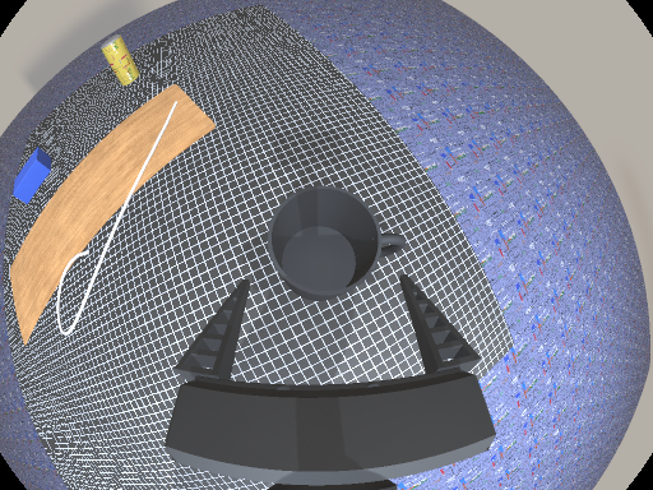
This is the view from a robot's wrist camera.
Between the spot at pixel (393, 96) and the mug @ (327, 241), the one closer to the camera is the mug @ (327, 241).
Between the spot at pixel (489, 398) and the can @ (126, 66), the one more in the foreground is the can @ (126, 66).
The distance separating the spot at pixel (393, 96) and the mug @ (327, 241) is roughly 1340 mm.
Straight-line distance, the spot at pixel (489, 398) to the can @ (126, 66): 1720 mm.
